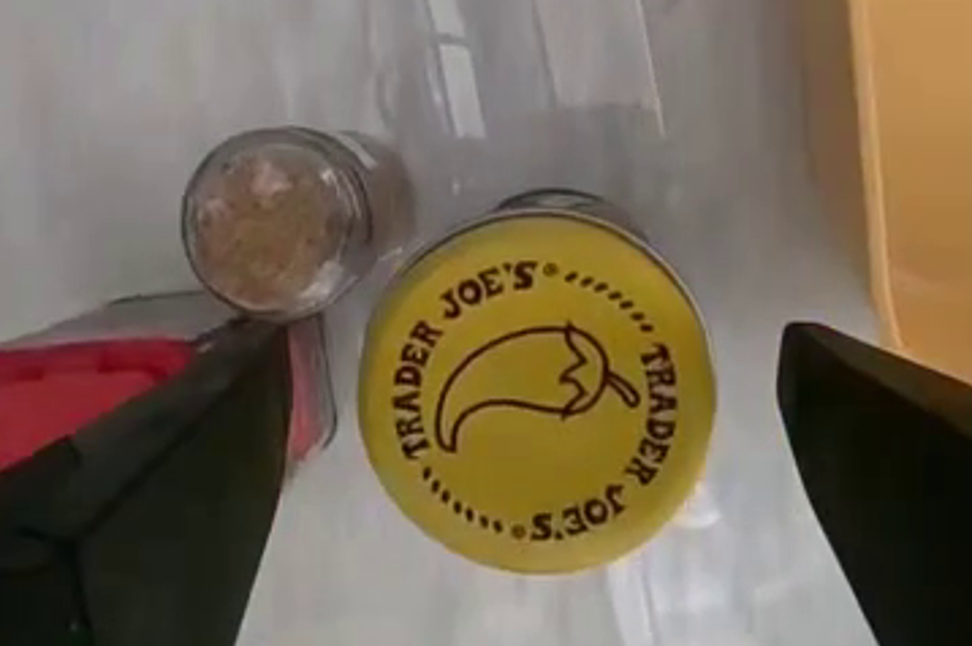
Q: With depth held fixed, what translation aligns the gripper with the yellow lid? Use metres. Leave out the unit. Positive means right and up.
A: [0.000, -0.006]
